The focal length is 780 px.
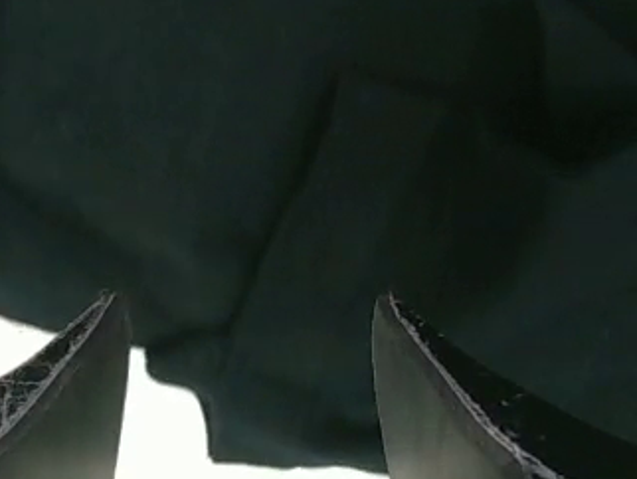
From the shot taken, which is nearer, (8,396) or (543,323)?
(8,396)

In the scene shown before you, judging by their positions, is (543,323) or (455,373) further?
(543,323)

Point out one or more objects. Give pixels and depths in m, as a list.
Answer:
- black shirt (283, 133): 0.153 m

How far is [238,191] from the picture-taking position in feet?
0.523

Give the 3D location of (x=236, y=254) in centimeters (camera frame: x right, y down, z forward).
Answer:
(-1.8, 0.3, 16.6)

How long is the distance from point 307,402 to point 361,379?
1.5cm

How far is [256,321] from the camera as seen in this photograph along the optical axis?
0.565ft

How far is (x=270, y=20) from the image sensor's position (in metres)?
0.143

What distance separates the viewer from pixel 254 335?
0.174 m

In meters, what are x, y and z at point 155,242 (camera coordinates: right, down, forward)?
(-0.036, 0.001, 0.166)

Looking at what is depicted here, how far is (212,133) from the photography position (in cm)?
15.4

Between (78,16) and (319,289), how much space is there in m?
0.074

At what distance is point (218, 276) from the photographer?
17.0 centimetres

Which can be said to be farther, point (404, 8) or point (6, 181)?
point (6, 181)

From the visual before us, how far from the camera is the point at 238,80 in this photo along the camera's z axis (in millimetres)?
149

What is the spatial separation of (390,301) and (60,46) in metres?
0.082

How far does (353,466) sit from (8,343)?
107 mm

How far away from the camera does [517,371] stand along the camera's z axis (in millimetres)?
180
